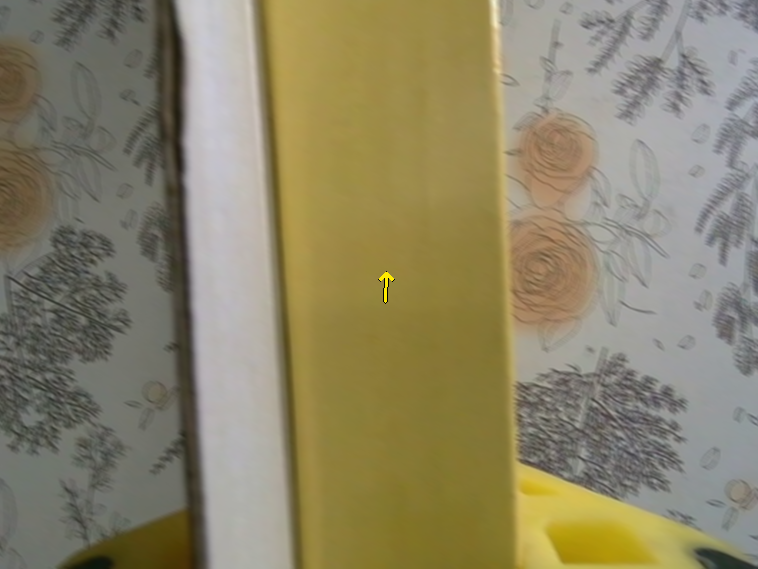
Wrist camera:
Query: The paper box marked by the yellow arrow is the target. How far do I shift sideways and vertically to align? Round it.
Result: Left: 0.00 m; up: 0.05 m.
